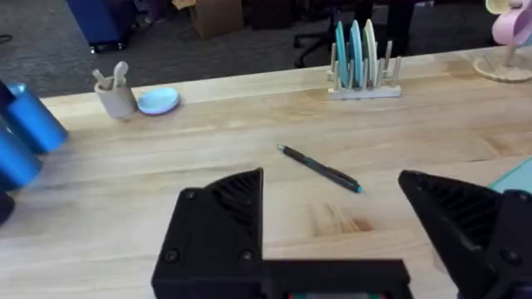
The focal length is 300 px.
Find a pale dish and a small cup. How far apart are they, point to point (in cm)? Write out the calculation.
Pale dish: pixel (158, 100), depth ≈ 60.7 cm
Small cup: pixel (115, 95), depth ≈ 56.0 cm
Offset across the image ≈ 6.4 cm
Depth offset = 60.7 − 56.0 = 4.7 cm
Straight-line distance = √(offset across the image² + depth offset²) = √(6.4² + 4.7²) = 7.9 cm
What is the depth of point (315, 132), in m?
0.50
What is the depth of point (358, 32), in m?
0.49
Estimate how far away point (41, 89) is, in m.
2.68
